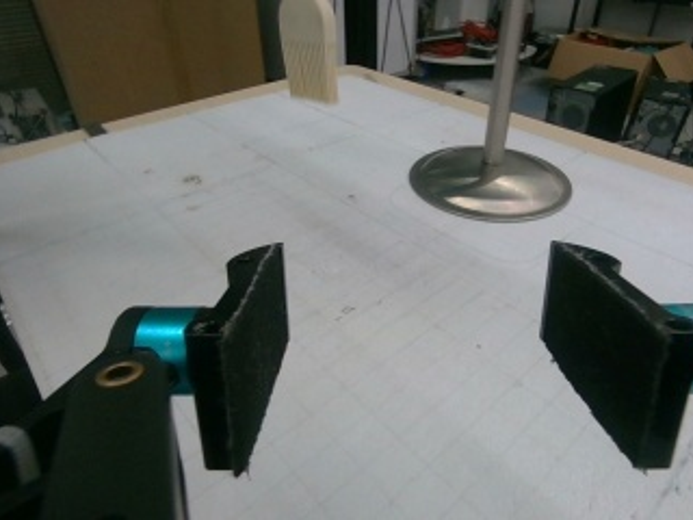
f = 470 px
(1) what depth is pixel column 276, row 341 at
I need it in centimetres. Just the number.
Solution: 9.5
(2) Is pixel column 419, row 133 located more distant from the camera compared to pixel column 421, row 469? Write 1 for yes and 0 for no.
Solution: 1
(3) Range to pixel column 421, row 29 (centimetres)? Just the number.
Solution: 273.6
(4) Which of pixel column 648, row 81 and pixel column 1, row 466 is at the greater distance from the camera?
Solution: pixel column 648, row 81
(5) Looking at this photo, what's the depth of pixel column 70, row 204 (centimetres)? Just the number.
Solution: 42.3
